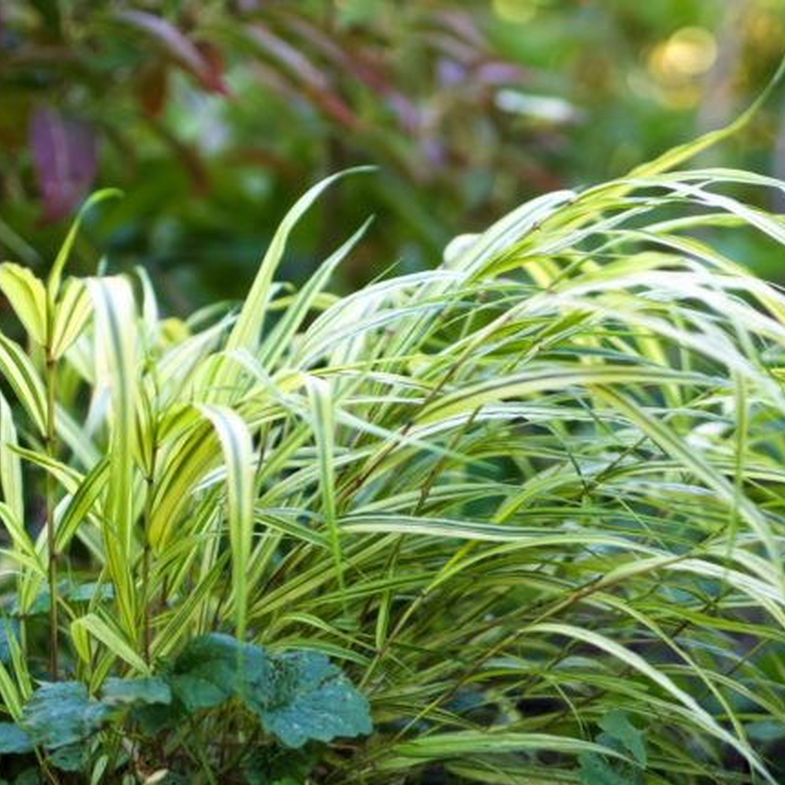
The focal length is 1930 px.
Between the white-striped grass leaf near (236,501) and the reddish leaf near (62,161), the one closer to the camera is the white-striped grass leaf.
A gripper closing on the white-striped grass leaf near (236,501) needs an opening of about 1.2 cm.
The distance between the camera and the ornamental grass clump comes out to 93.7 cm.
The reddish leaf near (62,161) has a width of 4.3 cm.
